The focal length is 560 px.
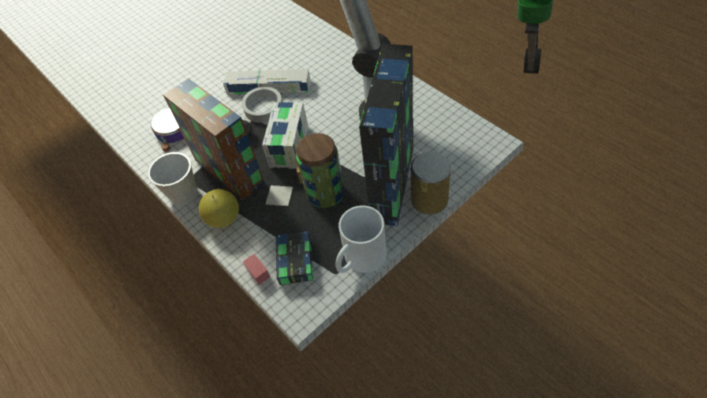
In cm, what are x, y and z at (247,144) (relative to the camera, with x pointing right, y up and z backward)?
(-20.4, 10.6, -108.2)

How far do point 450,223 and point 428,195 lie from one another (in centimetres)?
112.1

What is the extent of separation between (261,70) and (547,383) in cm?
128.2

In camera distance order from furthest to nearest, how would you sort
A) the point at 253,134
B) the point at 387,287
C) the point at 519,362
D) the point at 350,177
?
the point at 387,287
the point at 519,362
the point at 253,134
the point at 350,177

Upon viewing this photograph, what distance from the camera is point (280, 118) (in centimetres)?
119.4

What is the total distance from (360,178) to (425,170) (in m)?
0.184

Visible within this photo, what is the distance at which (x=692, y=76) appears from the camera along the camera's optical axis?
2.478 metres

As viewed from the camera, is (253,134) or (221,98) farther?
(221,98)

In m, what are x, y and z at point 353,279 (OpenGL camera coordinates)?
(0.001, -0.149, -1.037)

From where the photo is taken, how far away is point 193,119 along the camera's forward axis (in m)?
1.039

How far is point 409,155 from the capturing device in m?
1.139

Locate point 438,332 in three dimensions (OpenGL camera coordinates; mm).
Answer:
(286, -448, -1895)

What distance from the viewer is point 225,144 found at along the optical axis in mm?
1037

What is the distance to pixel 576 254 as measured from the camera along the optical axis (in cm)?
201.8

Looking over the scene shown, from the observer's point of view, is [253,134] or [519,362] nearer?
[253,134]

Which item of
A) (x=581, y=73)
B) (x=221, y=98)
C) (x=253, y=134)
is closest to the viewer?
(x=253, y=134)

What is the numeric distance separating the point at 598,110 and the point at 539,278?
88.5 cm

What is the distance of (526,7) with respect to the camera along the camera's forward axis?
848mm

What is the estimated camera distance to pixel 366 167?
0.964 metres

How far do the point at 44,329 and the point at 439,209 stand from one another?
0.831m

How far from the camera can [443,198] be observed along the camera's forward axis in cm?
107.3

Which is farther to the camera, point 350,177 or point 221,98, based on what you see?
point 221,98

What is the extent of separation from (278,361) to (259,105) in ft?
3.103
